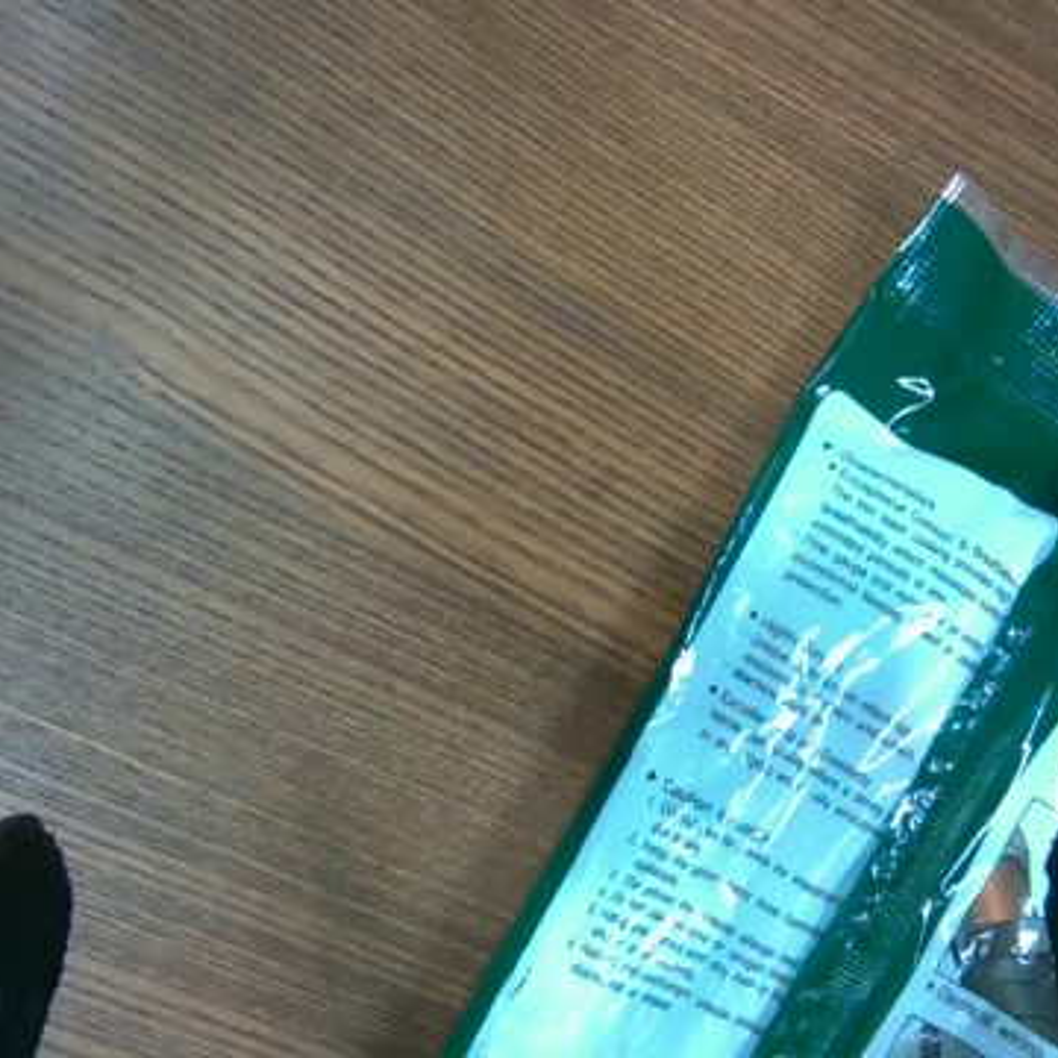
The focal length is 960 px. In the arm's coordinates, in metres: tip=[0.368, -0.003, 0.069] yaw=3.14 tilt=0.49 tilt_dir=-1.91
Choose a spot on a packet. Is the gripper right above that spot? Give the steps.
Packet: at (1053, 589)
Spot straight below the gripper: (481, 714)
Gap right in the picture ≈ 0.107 m
Gap up in the picture ≈ 0.023 m
Picture right, in the arm's axes = (cos(yaw), sin(yaw)) = (cos(3.14), sin(3.14)) = (-1.000, 0.002)
Picture up, in the arm's axes = (-sin(yaw), cos(yaw)) = (-0.002, -1.000)
Move = gap right * picture right + gap up * picture up = 0.107 * (-1.000, 0.002) + 0.023 * (-0.002, -1.000) = (-0.107, -0.023) m
Goal = tip + move = (0.368, -0.003) + (-0.107, -0.023) = (0.261, -0.026) m
Distance to move = sqrt((-0.107)^2 + (-0.023)^2) = 0.109 m
Lined up (within 0.02 m)? 0.109 >= 0.02, so no
